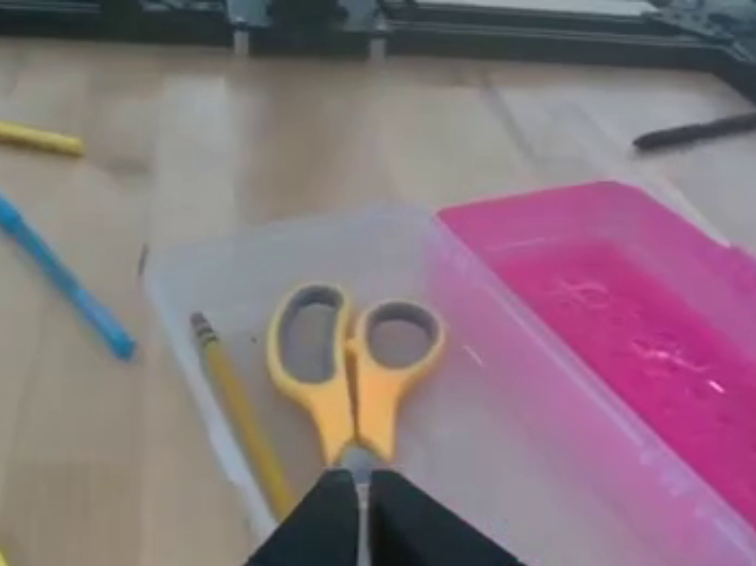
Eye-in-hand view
<question>To shrink the gap between the pencil at x=238, y=411 and the scissors at x=355, y=361, which way in the picture should the pencil at x=238, y=411 be slid, left or right?</question>
<answer>Right.</answer>
<question>If I flick the pencil at x=238, y=411 sideways toward whichever left-or-right border of the image is closest, does it go left or right?</question>
<answer>Left.</answer>
